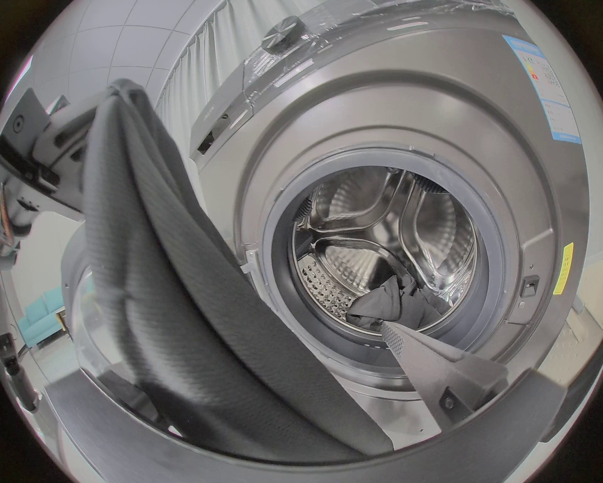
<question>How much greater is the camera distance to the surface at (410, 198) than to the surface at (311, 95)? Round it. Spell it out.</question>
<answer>Twenty-one centimetres.</answer>
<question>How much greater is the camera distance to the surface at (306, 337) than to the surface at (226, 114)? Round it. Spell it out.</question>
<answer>Eight centimetres.</answer>
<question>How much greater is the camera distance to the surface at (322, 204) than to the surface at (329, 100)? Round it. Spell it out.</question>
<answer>Thirty-nine centimetres.</answer>
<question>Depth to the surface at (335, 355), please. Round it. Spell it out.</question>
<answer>Twenty-five centimetres.</answer>
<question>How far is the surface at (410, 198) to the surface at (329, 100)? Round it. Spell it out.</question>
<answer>Thirty-two centimetres.</answer>
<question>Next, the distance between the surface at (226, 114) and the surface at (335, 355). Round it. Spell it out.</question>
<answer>Forty-four centimetres.</answer>
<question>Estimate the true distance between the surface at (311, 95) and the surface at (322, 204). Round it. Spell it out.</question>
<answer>Thirty-nine centimetres.</answer>
